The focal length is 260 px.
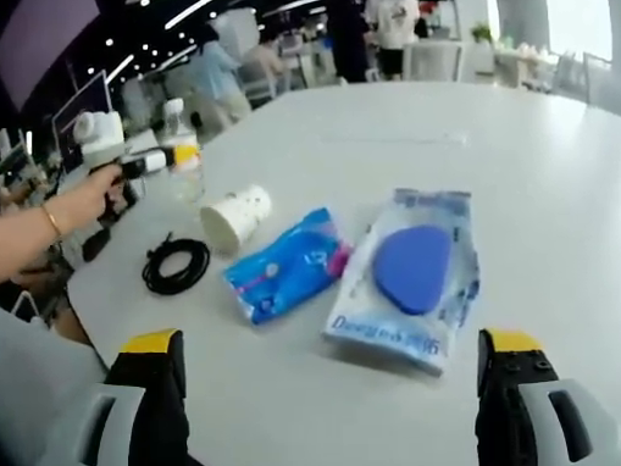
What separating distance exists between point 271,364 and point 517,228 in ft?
1.01

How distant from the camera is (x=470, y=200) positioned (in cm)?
25.9

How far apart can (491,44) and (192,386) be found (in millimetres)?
3700

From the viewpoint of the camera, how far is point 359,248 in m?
0.26

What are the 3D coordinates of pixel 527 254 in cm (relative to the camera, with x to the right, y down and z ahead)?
(23.5, 2.7, 20.8)

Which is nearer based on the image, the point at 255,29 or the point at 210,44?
the point at 210,44

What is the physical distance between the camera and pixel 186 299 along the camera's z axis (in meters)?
0.29

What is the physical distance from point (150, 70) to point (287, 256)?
6.10 m

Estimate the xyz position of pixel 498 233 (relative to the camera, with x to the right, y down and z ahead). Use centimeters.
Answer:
(21.5, 0.3, 24.1)

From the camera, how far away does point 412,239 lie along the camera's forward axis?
10.00 inches

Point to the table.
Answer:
(567, 177)

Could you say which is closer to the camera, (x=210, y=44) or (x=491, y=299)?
(x=491, y=299)

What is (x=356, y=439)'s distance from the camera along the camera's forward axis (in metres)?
0.14

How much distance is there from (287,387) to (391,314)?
109 mm

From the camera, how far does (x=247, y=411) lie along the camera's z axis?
17.8cm

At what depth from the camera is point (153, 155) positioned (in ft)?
0.97

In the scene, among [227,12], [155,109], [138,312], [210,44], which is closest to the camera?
[138,312]

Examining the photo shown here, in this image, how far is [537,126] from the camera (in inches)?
15.86
